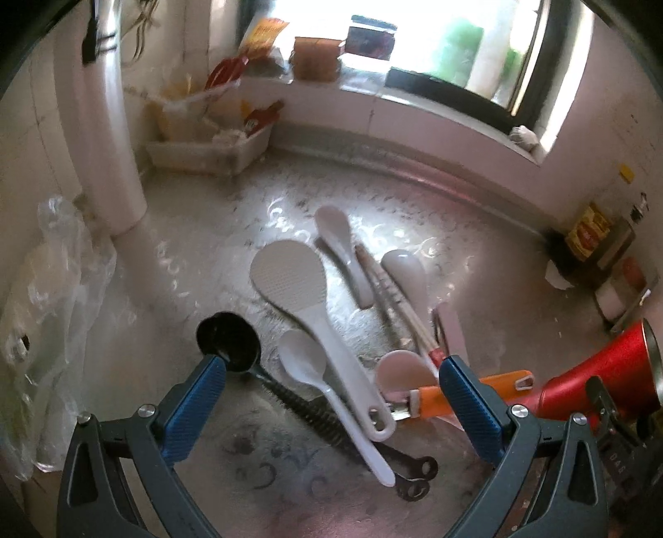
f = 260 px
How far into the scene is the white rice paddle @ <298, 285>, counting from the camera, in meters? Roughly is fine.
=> 0.22
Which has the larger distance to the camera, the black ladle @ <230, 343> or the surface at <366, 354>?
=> surface at <366, 354>
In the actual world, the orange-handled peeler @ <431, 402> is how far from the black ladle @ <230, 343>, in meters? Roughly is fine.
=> 0.14
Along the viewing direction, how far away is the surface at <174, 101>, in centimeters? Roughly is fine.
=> 24
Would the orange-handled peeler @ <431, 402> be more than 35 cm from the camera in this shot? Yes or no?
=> No
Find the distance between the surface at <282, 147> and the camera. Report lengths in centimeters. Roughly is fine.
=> 38
